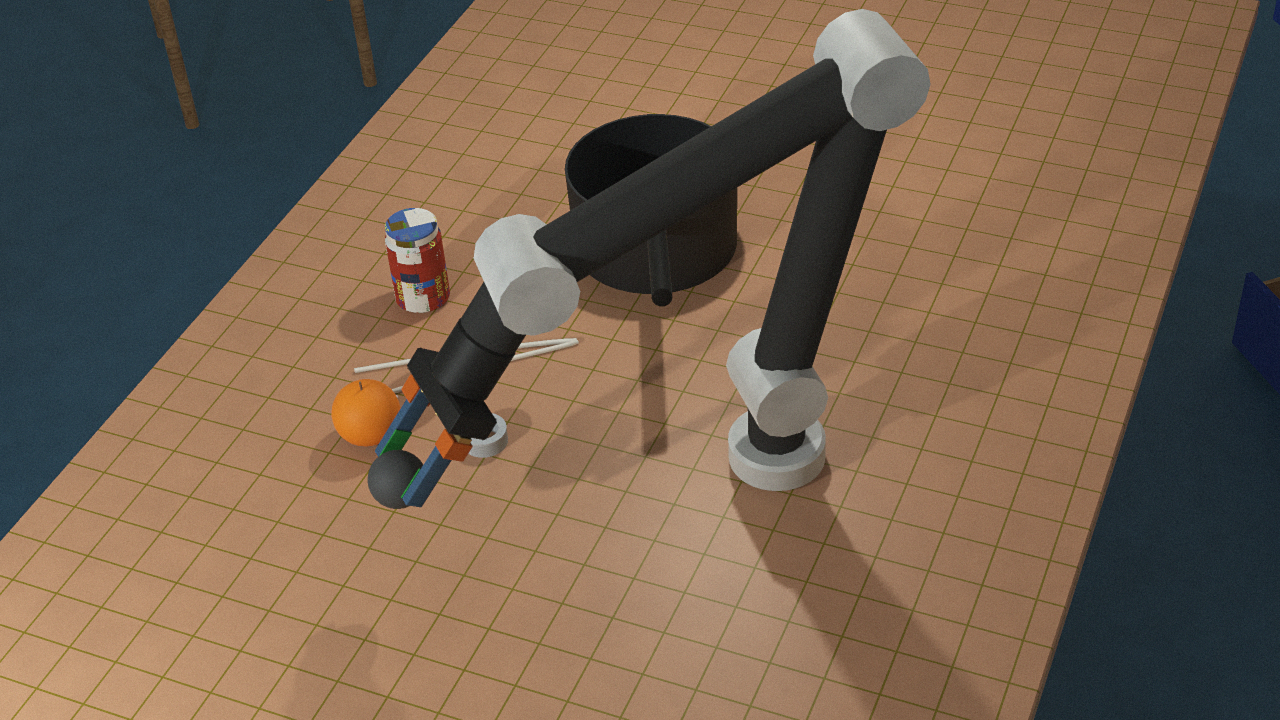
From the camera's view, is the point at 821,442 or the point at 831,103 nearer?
the point at 831,103

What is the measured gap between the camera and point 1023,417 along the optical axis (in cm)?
200.1

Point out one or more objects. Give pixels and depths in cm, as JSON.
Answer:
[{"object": "jar", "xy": [416, 260], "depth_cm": 212.2}]

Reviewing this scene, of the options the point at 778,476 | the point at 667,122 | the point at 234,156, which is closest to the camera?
the point at 778,476

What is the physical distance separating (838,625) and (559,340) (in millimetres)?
506

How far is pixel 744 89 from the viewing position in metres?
2.49

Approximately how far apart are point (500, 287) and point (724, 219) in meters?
0.54

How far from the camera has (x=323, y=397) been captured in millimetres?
2082

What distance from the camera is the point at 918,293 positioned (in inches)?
85.08

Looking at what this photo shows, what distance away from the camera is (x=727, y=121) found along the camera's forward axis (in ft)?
5.53

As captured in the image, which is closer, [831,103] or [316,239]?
[831,103]

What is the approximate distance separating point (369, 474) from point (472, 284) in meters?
0.46

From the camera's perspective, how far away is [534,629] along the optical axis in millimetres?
1819

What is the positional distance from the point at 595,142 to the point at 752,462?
0.51 meters

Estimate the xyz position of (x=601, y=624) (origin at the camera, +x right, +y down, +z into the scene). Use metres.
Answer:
(-0.037, 0.254, 1.820)

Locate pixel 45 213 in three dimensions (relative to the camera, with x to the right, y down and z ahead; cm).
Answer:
(-116.9, -28.8, 372.2)

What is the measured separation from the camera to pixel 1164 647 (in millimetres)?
2779

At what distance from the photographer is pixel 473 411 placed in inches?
68.42
